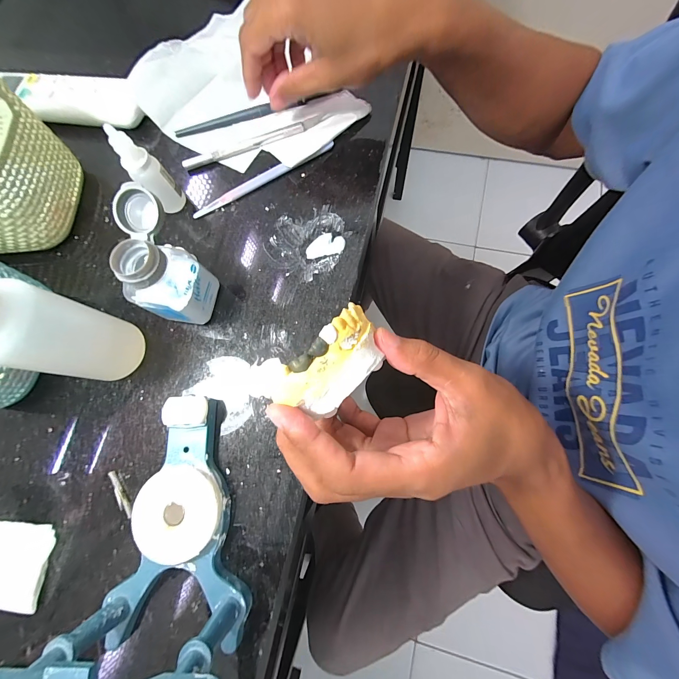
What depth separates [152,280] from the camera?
0.597 ft

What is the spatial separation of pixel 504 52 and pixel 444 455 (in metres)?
0.308

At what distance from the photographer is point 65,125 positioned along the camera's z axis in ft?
0.970

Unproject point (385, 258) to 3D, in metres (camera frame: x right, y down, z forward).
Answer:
(0.083, -0.146, 0.530)

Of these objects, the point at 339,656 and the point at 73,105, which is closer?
the point at 73,105

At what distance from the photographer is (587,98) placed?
264 mm

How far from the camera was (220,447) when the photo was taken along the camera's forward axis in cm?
21.1

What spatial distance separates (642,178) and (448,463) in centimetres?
27.5

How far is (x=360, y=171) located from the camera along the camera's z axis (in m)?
0.259

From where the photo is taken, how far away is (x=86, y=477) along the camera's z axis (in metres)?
0.214

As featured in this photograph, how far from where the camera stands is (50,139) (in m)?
0.245

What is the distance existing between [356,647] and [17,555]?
1.383ft

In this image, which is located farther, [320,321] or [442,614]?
[442,614]

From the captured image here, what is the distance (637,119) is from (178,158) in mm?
386

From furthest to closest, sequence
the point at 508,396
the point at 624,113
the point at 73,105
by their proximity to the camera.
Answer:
1. the point at 73,105
2. the point at 624,113
3. the point at 508,396

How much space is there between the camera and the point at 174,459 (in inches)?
7.95

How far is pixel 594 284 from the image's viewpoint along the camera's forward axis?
273mm

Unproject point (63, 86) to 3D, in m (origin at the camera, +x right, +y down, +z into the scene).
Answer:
(-0.265, -0.243, 0.282)

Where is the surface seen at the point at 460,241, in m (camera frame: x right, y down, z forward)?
(0.429, -0.348, 1.046)

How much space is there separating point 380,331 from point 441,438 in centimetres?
6.0

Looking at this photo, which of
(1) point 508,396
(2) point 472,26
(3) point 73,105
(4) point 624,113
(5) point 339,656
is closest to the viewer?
(1) point 508,396

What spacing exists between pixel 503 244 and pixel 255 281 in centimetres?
102.8
